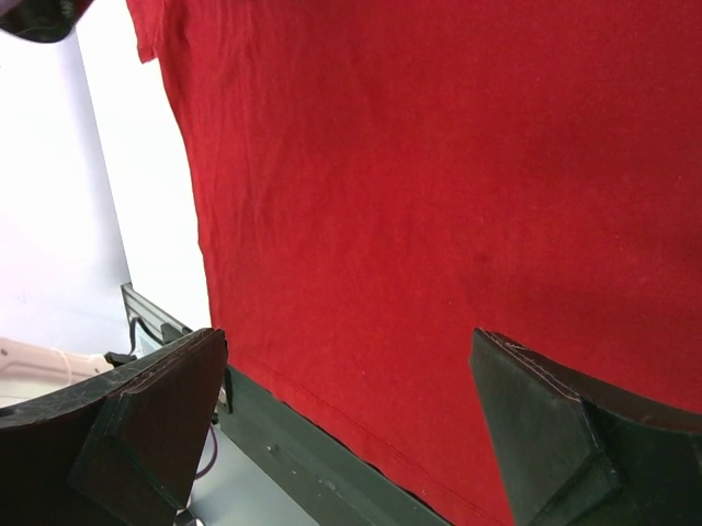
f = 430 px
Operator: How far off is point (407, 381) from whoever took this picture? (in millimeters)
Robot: approximately 307 mm
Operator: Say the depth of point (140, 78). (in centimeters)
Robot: approximately 51.0 cm
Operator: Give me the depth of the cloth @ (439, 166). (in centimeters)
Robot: approximately 24.4 cm
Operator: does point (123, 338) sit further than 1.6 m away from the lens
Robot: nope
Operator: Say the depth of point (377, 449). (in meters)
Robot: approximately 0.353 m
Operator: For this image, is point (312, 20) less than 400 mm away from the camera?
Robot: yep
